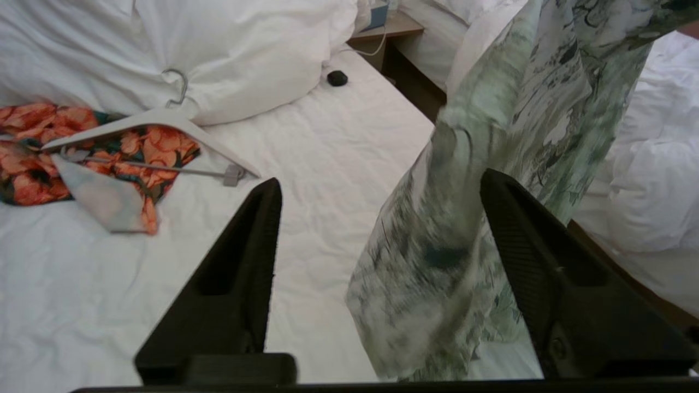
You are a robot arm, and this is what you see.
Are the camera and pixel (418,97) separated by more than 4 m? no
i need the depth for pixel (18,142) ~0.690 m
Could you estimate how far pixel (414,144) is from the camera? ~0.890 m
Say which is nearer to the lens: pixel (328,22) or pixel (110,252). pixel (110,252)
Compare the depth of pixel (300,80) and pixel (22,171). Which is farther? pixel (300,80)
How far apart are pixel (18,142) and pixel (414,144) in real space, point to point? ~0.846 m
